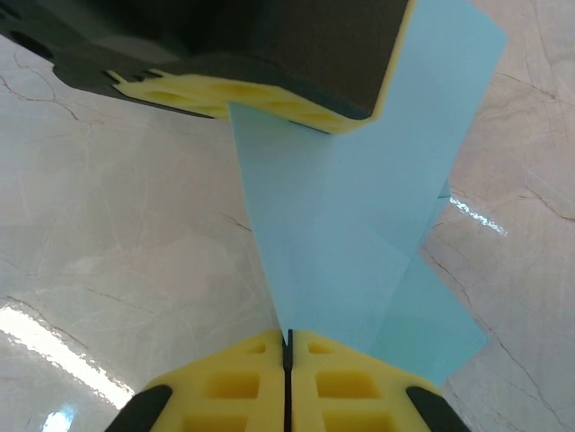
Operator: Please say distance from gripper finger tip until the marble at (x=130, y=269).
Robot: 6.4 cm.
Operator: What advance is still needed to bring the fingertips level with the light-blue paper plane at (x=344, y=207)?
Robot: 4.8 cm.
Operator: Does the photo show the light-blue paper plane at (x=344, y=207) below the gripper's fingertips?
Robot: No.
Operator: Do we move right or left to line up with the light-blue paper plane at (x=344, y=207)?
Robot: Right.
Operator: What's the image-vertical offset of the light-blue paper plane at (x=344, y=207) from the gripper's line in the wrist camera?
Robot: 1.9 cm up.
